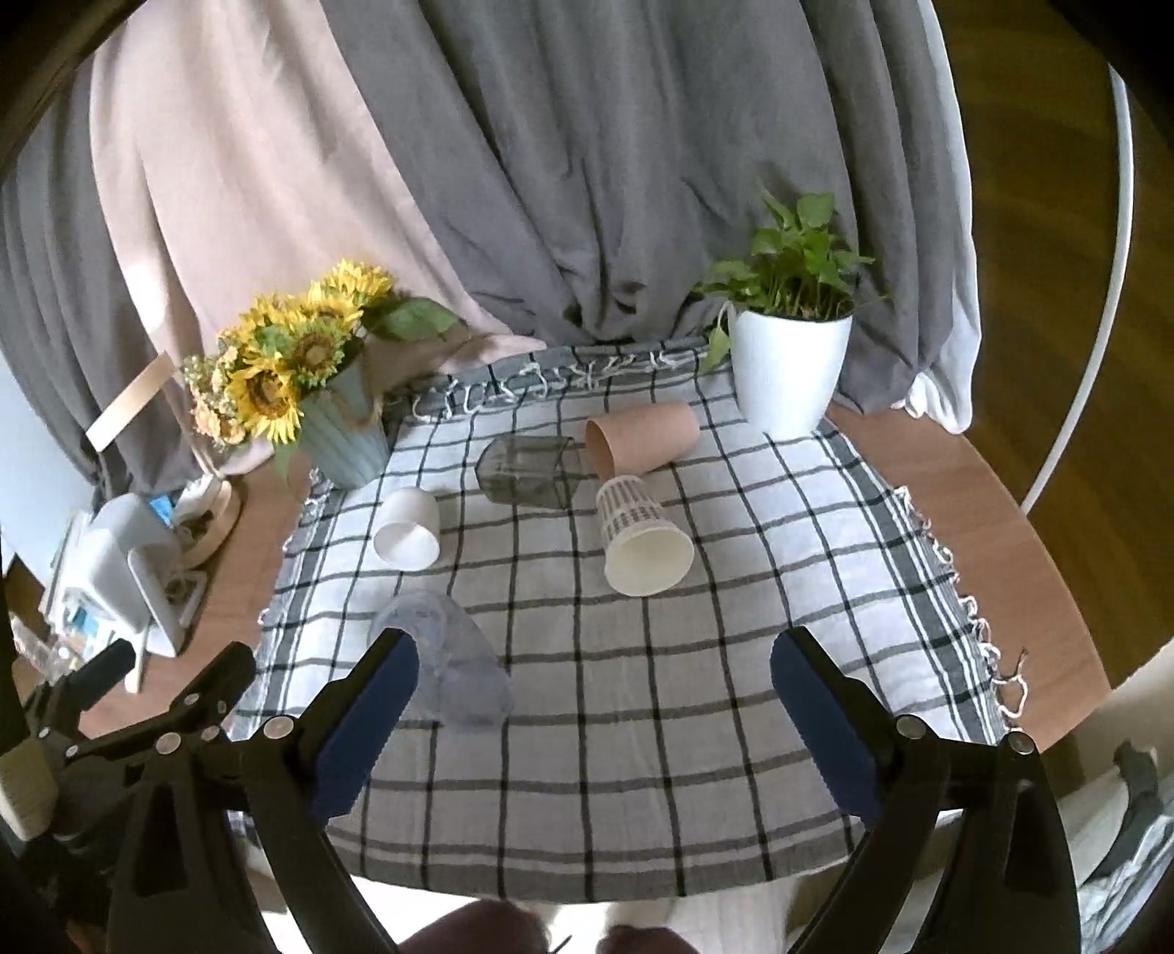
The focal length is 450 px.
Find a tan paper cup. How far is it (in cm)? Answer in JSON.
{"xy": [643, 441], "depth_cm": 43.6}
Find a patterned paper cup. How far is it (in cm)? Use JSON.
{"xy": [640, 534], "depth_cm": 34.0}
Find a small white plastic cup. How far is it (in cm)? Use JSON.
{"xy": [408, 538], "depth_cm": 40.3}
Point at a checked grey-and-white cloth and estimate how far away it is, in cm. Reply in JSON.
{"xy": [661, 698], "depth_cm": 31.0}
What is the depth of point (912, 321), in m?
0.388
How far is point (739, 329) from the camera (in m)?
0.422
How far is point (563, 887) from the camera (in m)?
0.217
